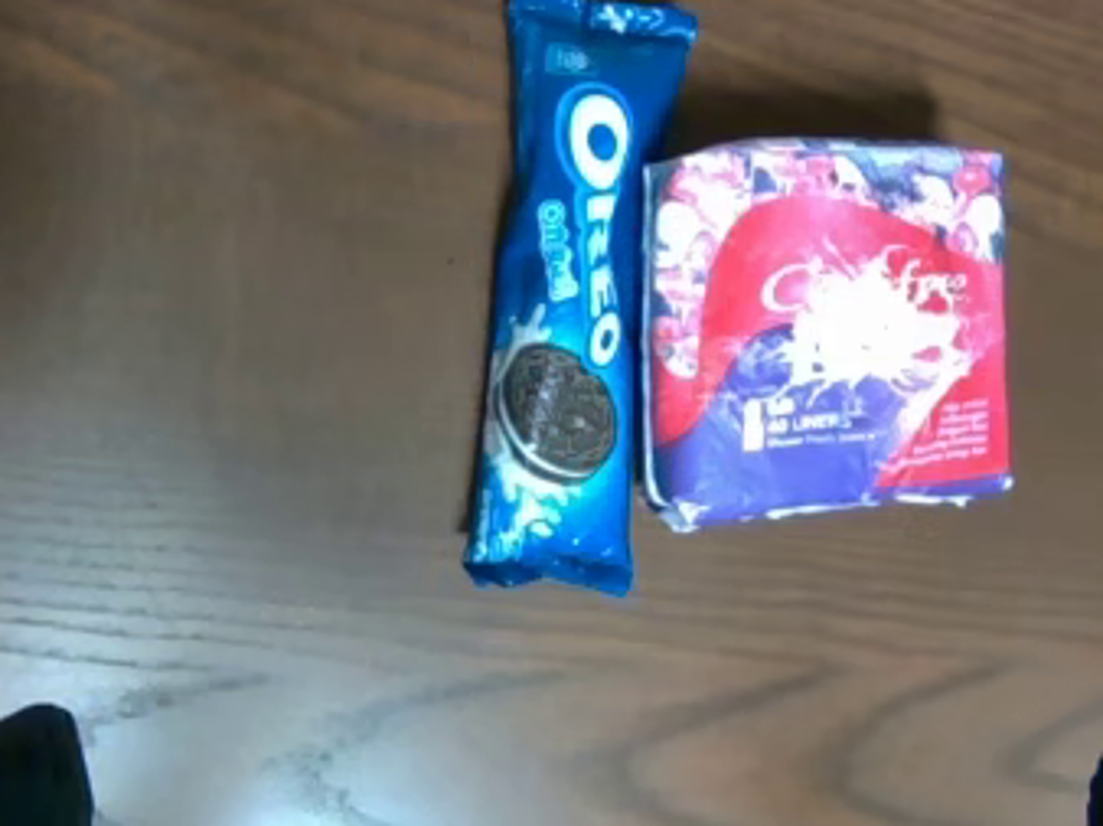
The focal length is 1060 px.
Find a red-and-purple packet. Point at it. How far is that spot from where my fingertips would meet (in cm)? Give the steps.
Where the fingertips would meet: at (572, 773), depth ~ 9.5 cm
Red-and-purple packet: at (823, 243), depth ~ 33.7 cm
Forward = object depth - fingertip depth = 33.7 - 9.5 = 24.2 cm
Right of the fingertips ~ 7.8 cm
Down from the fingertips ~ -8.3 cm
Distance = sqrt(forward**2 + right**2 + down**2) = sqrt(24.2**2 + 7.8**2 + (-8.3)**2) = 26.7 cm
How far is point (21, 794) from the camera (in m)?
0.088
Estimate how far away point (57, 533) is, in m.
0.324
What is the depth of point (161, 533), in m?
0.334
